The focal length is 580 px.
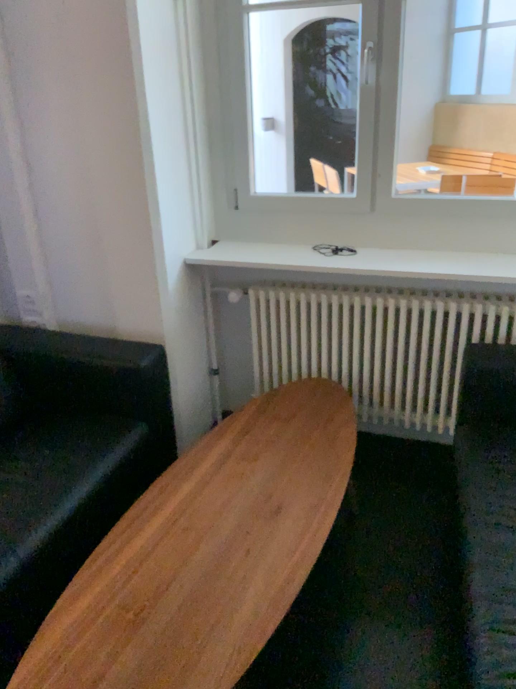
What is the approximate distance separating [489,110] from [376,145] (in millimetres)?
2915

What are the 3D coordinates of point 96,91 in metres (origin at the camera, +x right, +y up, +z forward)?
(-0.57, 0.87, 2.06)

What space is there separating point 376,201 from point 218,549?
1538mm

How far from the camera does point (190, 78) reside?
7.43ft

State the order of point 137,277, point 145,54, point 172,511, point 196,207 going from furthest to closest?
point 196,207, point 137,277, point 145,54, point 172,511

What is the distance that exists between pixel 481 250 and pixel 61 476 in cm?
175

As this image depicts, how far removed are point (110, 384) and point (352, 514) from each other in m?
1.05

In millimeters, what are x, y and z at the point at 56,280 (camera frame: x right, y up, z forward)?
(-856, 243, 2461)

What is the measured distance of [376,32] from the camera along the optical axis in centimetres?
214

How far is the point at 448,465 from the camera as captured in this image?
2.48 m

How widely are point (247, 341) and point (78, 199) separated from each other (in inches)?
38.0

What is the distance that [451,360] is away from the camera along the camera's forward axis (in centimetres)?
239

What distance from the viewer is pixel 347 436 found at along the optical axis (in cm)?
203

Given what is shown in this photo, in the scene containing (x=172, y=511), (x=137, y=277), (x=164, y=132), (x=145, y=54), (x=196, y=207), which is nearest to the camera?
(x=172, y=511)

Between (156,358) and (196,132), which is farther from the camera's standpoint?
(196,132)

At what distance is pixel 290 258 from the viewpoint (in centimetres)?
231

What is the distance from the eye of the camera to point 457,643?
172cm

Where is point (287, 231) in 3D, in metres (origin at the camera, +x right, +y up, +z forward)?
(0.14, 0.47, 2.59)

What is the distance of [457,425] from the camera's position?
2.23 m

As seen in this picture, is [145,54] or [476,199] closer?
[145,54]

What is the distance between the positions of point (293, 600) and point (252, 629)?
576 millimetres

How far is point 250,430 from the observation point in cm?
209
